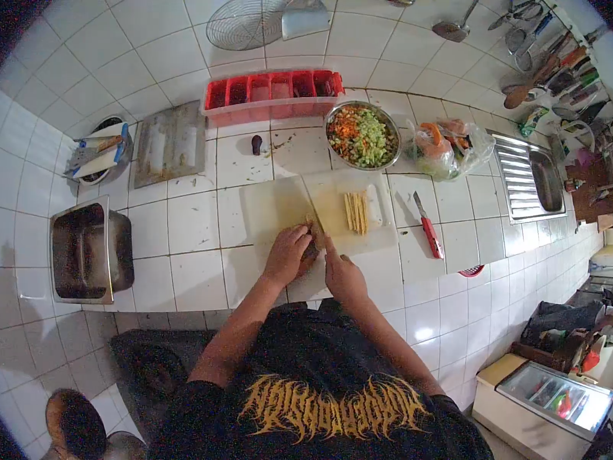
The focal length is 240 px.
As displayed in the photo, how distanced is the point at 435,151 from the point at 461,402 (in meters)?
2.099

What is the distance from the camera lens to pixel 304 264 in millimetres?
559

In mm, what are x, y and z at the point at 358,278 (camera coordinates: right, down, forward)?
(114, 105, 500)

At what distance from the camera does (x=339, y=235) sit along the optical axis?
0.590 metres

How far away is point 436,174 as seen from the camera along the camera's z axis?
59.6 cm

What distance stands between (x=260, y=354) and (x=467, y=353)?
1995mm

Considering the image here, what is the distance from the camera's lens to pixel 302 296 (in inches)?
21.79

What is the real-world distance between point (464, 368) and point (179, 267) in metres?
2.173

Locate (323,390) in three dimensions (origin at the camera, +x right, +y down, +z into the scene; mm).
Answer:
(19, 200, 245)

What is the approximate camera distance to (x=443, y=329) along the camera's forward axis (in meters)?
1.469

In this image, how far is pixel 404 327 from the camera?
144.8 cm

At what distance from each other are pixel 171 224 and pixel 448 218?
803 millimetres

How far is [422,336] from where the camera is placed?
4.740ft

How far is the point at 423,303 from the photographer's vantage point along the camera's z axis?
1450 mm

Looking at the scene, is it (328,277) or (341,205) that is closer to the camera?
(328,277)

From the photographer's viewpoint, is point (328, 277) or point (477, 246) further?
point (477, 246)

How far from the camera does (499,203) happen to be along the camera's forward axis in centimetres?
65.2

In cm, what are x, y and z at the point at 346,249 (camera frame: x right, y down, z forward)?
(10.3, 4.9, 59.8)

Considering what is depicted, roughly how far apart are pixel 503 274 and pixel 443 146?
181.3 cm

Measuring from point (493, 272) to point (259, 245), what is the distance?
6.475 ft
